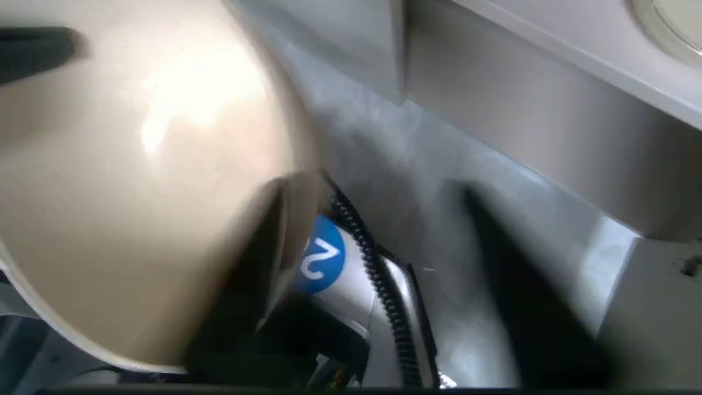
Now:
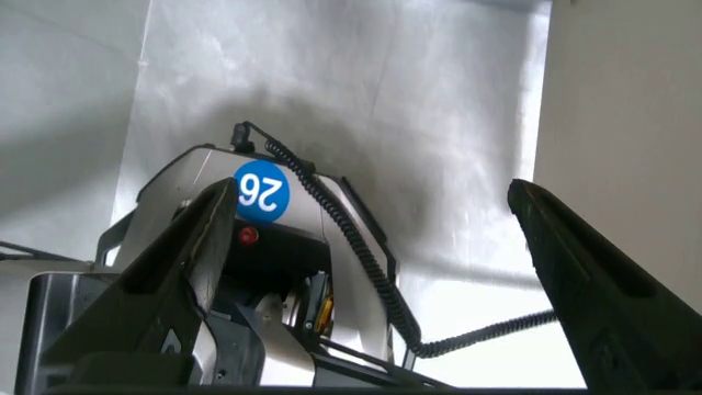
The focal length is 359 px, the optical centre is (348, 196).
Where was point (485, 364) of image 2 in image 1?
out of view
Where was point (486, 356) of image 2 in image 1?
out of view
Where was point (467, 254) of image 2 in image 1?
out of view
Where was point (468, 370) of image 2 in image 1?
out of view
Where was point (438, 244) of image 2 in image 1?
out of view
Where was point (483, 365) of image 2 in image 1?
out of view
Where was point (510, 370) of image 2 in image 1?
out of view
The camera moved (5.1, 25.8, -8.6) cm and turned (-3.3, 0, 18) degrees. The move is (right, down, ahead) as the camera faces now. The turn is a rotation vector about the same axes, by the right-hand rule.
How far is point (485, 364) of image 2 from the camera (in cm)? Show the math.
Same point in image 1: out of view, so can't triangulate
Depth by eye: about 74.2 cm
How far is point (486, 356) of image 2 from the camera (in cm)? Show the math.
Same point in image 1: out of view, so can't triangulate
Depth by eye: about 73.9 cm
